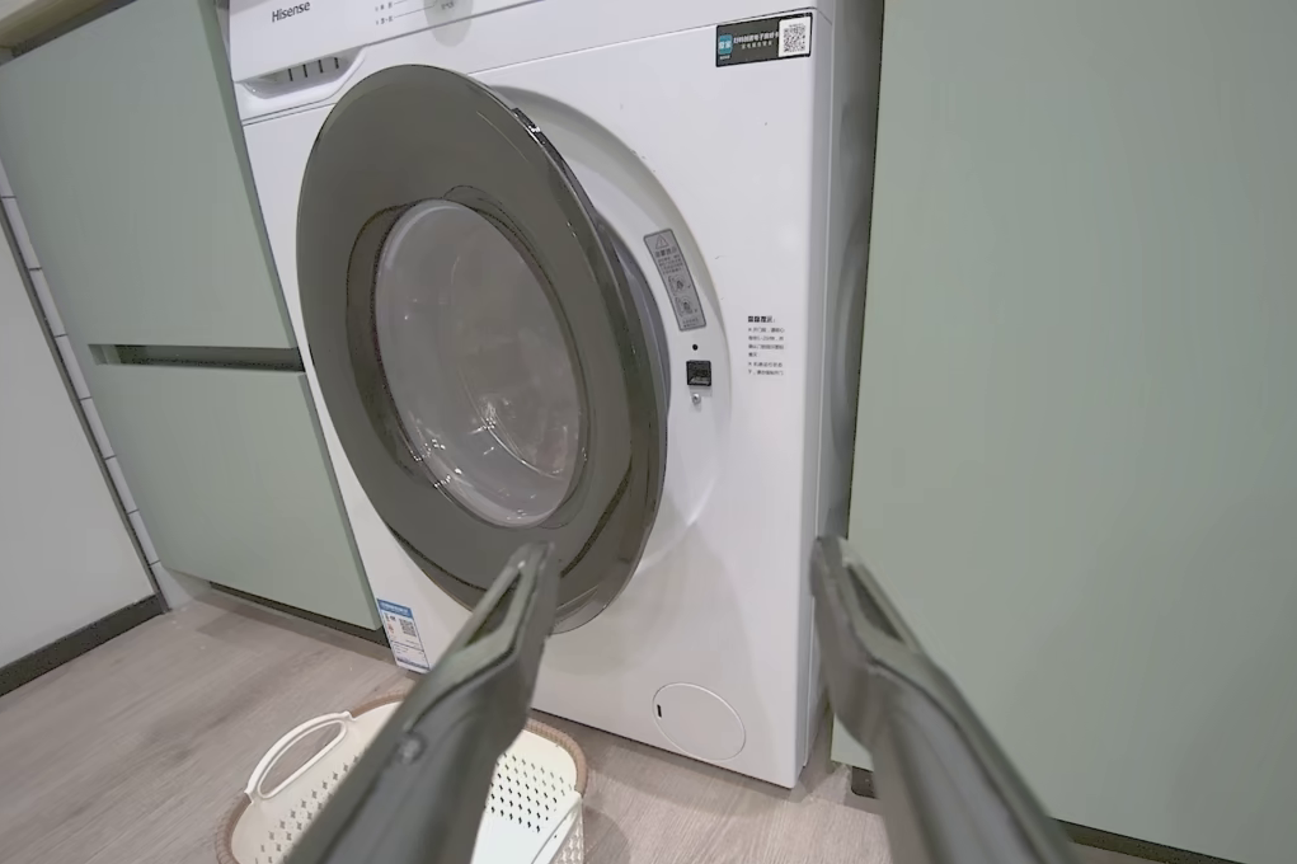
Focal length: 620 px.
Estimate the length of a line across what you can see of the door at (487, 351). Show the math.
Real size ≈ 49.9 cm
Edge pixels: (372, 76), (598, 613)
Size in pixels = √((598 − 372)² + (613 − 76)²) = 583 px
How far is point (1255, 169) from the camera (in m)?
0.346
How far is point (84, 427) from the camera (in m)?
1.011
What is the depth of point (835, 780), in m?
0.713
